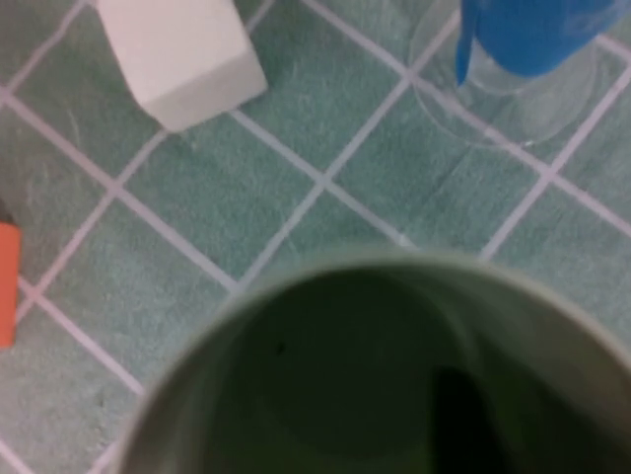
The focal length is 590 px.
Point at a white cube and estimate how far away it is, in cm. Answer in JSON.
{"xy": [182, 54], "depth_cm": 17.6}
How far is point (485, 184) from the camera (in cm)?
19.1
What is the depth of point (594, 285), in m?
0.184
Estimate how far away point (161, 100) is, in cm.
17.7
